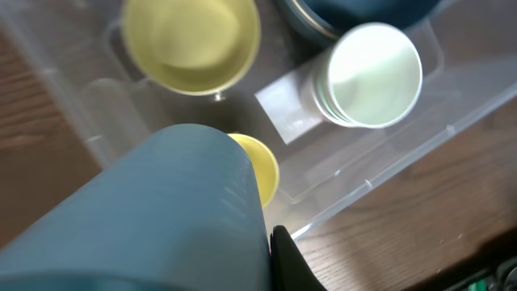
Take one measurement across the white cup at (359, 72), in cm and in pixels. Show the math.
Real size ≈ 8.0 cm
Endpoints: (324, 54), (415, 103)
Size in pixels = √((415 - 324)² + (103 - 54)²) = 103 px
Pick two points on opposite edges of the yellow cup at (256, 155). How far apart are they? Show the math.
Real size ≈ 5.6 cm
Endpoints: (247, 135), (274, 194)
Size in pixels = √((274 - 247)² + (194 - 135)²) = 65 px
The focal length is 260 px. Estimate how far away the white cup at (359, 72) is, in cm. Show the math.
Depth = focal length · real size / size in pixels = 260 · 8.0 / 103 = 20.2 cm
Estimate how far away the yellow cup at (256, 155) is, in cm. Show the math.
Depth = focal length · real size / size in pixels = 260 · 5.6 / 65 = 22.4 cm
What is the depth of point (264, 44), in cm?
31.3
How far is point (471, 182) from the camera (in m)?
0.364
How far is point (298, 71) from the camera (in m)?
0.318
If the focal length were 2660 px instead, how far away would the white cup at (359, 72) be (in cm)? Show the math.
Depth = focal length · real size / size in pixels = 2660 · 8.0 / 103 = 206.6 cm
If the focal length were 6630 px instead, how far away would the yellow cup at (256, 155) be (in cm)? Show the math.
Depth = focal length · real size / size in pixels = 6630 · 5.6 / 65 = 571.2 cm
